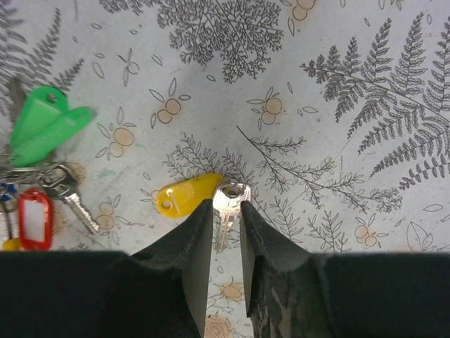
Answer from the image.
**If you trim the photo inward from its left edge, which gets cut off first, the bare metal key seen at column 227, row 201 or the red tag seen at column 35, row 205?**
the red tag

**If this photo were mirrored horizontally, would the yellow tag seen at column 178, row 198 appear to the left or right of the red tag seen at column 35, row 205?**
left

